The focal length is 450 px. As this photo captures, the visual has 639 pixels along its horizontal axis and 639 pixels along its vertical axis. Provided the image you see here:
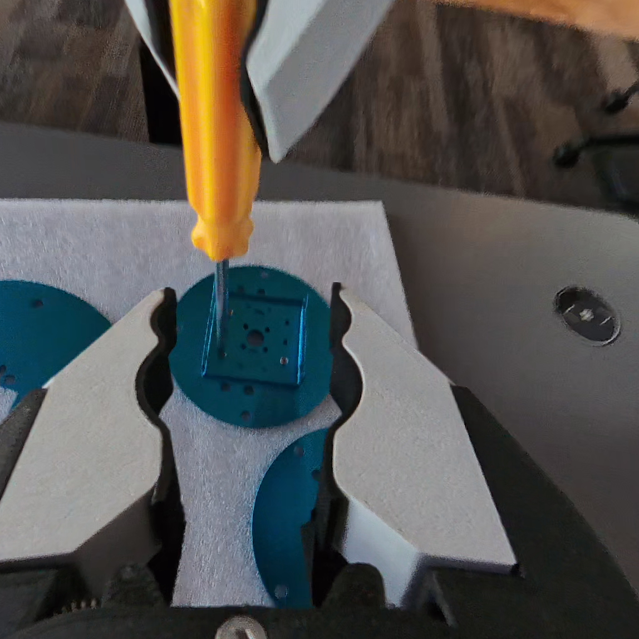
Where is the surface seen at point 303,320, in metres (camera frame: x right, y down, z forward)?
(-0.010, 0.000, 0.210)

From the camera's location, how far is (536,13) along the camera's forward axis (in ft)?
6.218

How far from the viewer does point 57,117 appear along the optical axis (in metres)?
1.127

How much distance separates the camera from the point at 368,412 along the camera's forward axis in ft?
0.289

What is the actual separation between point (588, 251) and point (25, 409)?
0.295 m

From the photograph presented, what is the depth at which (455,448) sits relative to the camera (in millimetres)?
82

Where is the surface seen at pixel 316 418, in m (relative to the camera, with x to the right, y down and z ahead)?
(-0.004, 0.043, 0.194)

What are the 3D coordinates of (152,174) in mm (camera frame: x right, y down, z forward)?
(-94, -80, 237)

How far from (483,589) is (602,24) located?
2.468 meters

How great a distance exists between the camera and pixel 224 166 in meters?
0.092

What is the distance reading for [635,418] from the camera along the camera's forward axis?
0.780 ft

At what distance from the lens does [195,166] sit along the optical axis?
0.095 meters

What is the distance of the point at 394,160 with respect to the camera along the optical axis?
53.01 inches

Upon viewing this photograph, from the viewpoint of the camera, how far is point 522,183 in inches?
56.03
